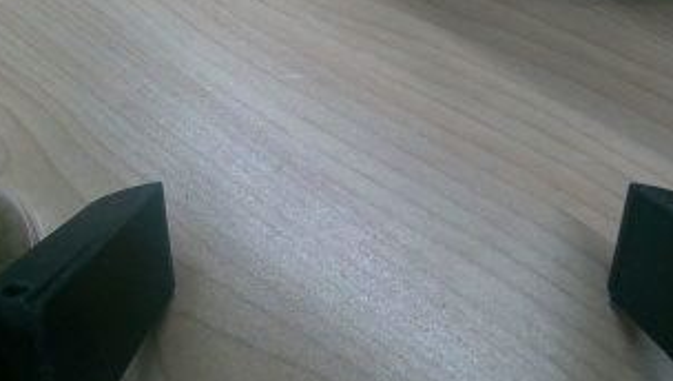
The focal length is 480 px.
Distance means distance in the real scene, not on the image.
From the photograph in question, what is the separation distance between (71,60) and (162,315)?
8.7 centimetres

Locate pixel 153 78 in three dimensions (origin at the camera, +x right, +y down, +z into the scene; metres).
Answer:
(-0.053, -0.033, 0.140)

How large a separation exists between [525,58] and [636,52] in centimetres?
3.4

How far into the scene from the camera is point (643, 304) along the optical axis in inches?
3.27

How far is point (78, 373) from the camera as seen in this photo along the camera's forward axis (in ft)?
0.208

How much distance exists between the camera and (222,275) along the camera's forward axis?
4.53 inches

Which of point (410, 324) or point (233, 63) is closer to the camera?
point (410, 324)

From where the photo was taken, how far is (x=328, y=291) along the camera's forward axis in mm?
113

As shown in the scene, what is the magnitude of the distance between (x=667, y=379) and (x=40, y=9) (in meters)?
0.198

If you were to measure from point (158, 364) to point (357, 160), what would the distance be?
0.219 feet

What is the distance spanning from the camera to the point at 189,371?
106 mm

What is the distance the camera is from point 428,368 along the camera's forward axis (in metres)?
0.105

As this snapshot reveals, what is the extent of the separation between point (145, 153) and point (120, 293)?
6.4 cm

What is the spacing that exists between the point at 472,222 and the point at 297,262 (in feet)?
0.144

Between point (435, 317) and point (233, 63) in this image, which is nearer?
point (435, 317)

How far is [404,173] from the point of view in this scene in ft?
0.410

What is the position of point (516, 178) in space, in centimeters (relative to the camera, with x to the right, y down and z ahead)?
(4.7, -0.3, 12.3)

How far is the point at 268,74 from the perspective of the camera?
14.0 cm

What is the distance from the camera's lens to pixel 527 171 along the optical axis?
12.4 cm

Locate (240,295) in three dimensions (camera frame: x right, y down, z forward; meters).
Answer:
(-0.022, 0.024, 0.113)

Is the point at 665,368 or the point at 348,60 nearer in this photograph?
the point at 665,368
